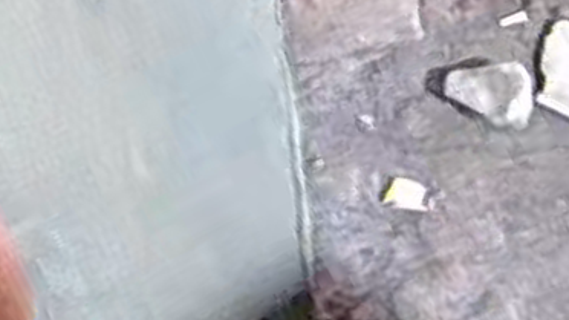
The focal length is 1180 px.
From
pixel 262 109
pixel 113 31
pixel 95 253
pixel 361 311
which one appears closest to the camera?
pixel 113 31

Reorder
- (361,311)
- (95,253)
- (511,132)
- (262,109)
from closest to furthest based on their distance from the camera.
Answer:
(262,109)
(95,253)
(361,311)
(511,132)

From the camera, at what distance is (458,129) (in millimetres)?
1076

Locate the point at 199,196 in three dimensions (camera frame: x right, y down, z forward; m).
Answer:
(-0.026, 0.011, 0.358)

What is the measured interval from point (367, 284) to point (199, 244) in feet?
1.99

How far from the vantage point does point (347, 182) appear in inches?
41.32

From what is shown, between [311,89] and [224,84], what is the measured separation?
2.575 feet

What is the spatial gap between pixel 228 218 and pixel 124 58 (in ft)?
0.26

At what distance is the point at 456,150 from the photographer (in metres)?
1.06

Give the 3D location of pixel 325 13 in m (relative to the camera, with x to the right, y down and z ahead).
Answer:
(0.040, -0.145, 1.158)

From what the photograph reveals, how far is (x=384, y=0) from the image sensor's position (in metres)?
1.18

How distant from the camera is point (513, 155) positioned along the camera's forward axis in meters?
1.05

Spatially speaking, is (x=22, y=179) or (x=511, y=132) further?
(x=511, y=132)

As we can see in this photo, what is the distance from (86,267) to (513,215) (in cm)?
68.7

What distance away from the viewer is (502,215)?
3.322 feet

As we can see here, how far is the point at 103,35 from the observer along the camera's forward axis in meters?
0.30

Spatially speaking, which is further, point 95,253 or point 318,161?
point 318,161

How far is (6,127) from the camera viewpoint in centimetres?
31.8

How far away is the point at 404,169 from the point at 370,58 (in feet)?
0.44

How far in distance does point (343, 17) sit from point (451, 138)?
0.18m

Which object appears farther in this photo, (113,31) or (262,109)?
(262,109)

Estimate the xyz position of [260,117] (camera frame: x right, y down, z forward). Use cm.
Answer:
(-0.7, -1.2, 33.4)

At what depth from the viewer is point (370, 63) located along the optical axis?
113.1cm
